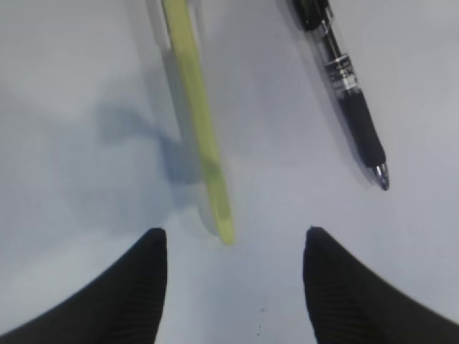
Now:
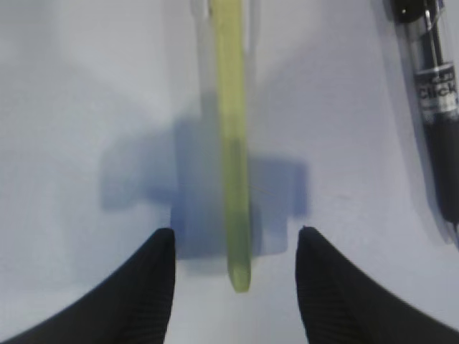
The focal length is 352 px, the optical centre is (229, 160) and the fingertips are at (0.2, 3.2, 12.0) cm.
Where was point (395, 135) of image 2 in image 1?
[319, 111]
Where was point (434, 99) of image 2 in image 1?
[340, 81]
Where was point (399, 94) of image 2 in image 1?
[316, 81]
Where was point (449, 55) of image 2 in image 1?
[344, 49]
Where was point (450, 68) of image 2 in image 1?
[346, 58]
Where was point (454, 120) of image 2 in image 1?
[357, 93]
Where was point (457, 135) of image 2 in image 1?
[361, 104]
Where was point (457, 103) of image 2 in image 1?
[356, 81]
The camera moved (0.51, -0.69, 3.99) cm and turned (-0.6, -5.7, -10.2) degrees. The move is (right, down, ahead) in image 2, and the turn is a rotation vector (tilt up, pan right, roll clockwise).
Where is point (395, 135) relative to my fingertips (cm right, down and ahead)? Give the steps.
In image 1: (319, 111)
Lens distortion: small
Without the rotation = (319, 111) rotated by (0.6, 5.7, 10.2) degrees = (365, 126)
Disparity in x = 365 - 395 = -30 px
Pixels from centre = 365 - 229 = 136 px
Depth = (focal length * move right - pixels from centre * move ahead) / disparity = (352 * 0.51 - 136 * 3.99) / (-30) = (179.52 - 542.64) / (-30) = -363.12 / (-30) = 12.1 cm
Right of the camera = (x - centre x) * depth / focal length = (395 - 229) * 12.1 / 352 = 5.7 cm
Down from the camera = (y - centre y) * depth / focal length = (135 - 160) * 12.1 / 352 = -0.9 cm
Offset = (right, down, depth) - fingertips = (5.7, -0.9, 12.1) - (0.2, 3.2, 12.0) = (5.5, -4.1, 0.1) cm
Between the fingers? no
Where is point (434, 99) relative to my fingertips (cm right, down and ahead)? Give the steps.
In image 1: (340, 81)
Lens distortion: small
Without the rotation = (340, 81) rotated by (0.6, 5.7, 10.2) degrees = (393, 99)
Disparity in x = 393 - 434 = -41 px
Pixels from centre = 393 - 229 = 164 px
Depth = (focal length * move right - pixels from centre * move ahead) / disparity = (352 * 0.51 - 164 * 3.99) / (-41) = (179.52 - 654.36) / (-41) = -474.84 / (-41) = 11.6 cm
Right of the camera = (x - centre x) * depth / focal length = (434 - 229) * 11.6 / 352 = 6.8 cm
Down from the camera = (y - centre y) * depth / focal length = (99 - 160) * 11.6 / 352 = -2.0 cm
Offset = (right, down, depth) - fingertips = (6.8, -2.0, 11.6) - (0.2, 3.2, 12.0) = (6.6, -5.2, -0.4) cm
Between the fingers? no
